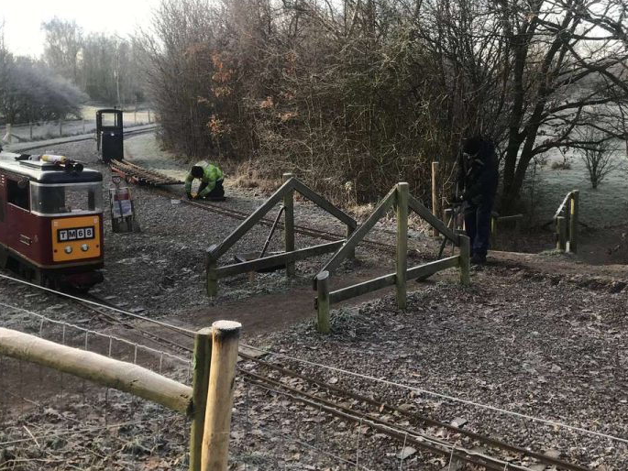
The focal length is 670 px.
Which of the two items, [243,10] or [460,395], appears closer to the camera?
[460,395]

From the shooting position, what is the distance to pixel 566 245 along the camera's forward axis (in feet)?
47.5

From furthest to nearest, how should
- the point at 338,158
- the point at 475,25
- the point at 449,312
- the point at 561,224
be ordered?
the point at 338,158 > the point at 475,25 > the point at 561,224 > the point at 449,312

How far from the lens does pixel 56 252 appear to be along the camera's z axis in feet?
31.2

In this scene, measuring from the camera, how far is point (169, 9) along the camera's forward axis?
32456 millimetres

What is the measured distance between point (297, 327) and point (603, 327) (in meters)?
3.48

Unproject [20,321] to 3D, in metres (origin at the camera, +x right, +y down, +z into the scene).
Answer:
(-3.50, 1.02, 8.20)

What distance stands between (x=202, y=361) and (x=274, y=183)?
17676mm

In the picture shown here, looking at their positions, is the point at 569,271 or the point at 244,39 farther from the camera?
the point at 244,39

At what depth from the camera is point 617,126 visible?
1514 cm

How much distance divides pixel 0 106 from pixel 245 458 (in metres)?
48.2

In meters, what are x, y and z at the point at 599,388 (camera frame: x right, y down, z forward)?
(2.54, 1.36, 5.91)

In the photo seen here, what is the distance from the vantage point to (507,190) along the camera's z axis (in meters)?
18.2

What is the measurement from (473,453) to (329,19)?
16.7 meters

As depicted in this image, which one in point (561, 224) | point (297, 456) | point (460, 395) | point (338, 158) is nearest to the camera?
point (297, 456)

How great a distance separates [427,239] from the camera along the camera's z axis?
1299 centimetres

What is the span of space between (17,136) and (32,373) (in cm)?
3502

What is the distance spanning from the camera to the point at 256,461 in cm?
471

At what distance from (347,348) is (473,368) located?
4.46 feet

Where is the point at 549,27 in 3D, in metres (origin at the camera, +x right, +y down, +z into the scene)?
(5.12, -4.52, 14.32)

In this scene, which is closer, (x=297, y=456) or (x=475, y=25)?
(x=297, y=456)

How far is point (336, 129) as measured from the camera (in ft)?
61.0

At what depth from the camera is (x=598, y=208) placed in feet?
65.3
